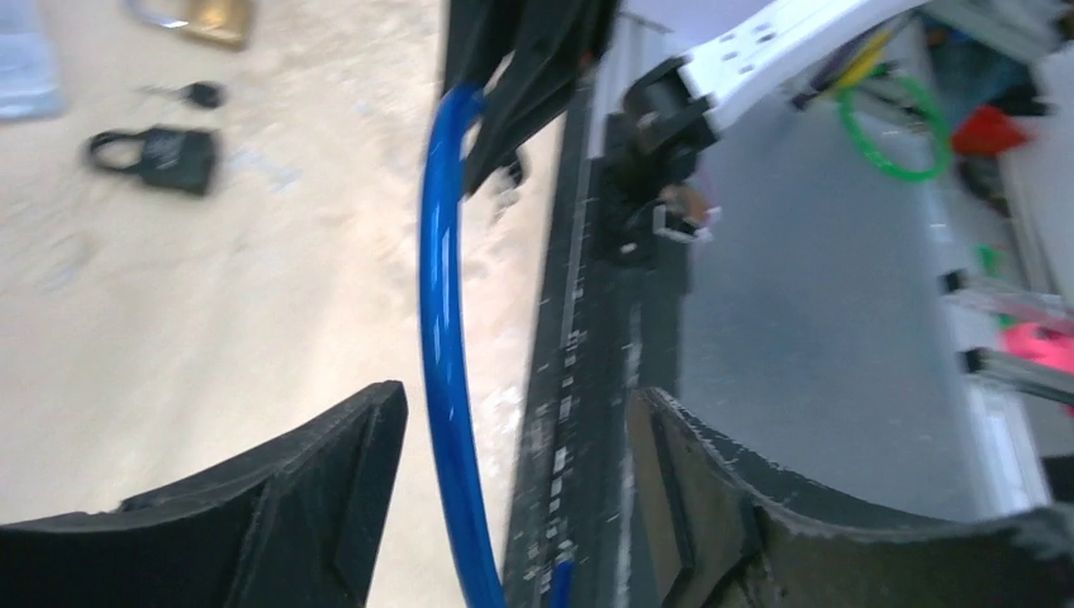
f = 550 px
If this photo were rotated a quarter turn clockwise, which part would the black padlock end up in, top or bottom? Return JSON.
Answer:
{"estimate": "top"}
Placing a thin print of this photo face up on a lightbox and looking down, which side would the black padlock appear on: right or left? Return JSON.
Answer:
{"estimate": "left"}
